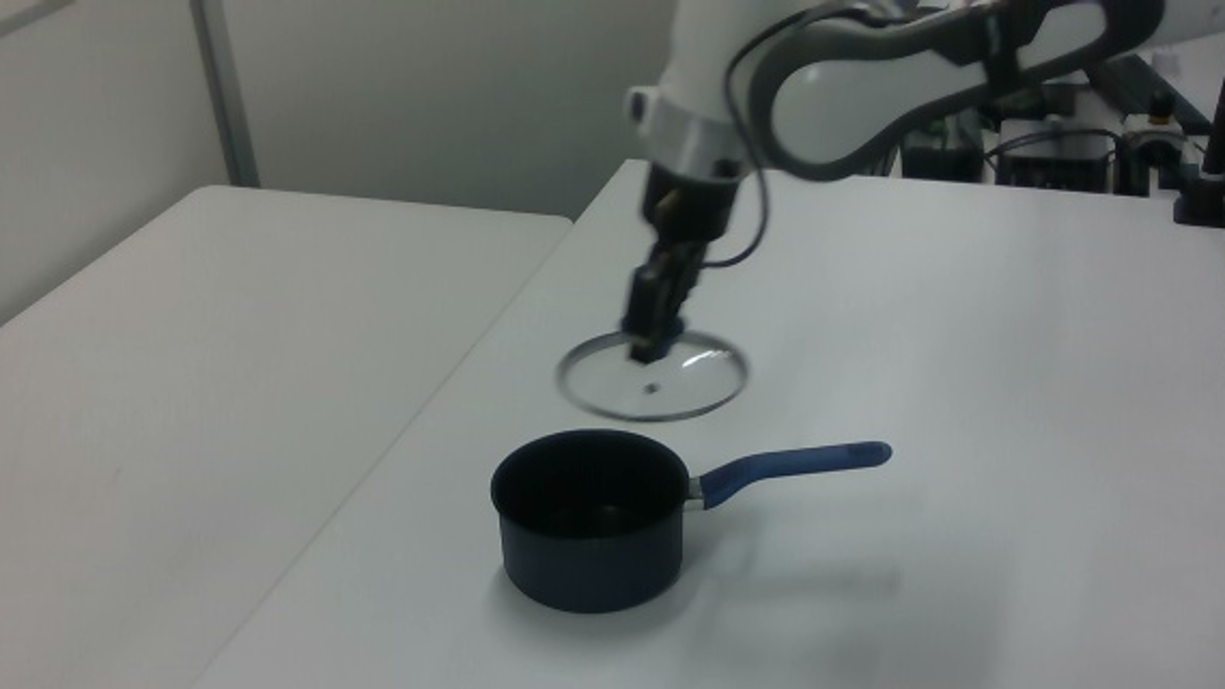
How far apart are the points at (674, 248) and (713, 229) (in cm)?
3.4
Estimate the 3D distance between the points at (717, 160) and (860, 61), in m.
0.167
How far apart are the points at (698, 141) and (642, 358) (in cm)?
19.7
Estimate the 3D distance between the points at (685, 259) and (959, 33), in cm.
30.1
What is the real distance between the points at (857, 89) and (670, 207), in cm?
21.4
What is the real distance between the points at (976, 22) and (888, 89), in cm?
6.4
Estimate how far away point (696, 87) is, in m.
0.968
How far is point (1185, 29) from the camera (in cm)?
82.8
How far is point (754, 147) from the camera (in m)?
1.002
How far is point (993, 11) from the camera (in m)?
0.816
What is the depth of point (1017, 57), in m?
0.824
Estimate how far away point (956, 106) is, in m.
0.849
